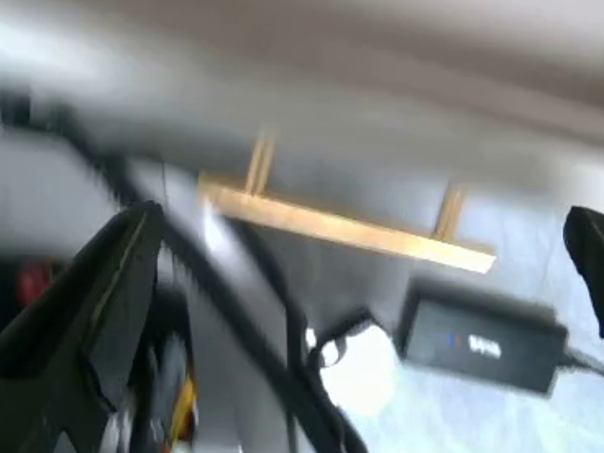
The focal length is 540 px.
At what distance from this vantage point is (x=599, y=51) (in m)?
0.313

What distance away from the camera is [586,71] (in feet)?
1.033

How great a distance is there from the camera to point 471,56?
0.318 meters

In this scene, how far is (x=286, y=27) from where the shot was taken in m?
0.318

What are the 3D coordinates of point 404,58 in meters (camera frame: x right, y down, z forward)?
(0.062, -0.101, 0.320)

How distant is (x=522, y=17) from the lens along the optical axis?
0.314 meters

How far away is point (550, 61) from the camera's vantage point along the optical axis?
0.316 meters

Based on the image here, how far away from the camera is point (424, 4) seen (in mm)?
314

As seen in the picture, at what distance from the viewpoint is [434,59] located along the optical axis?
319 mm

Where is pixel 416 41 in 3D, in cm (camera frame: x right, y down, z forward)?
(6.8, -11.0, 31.8)
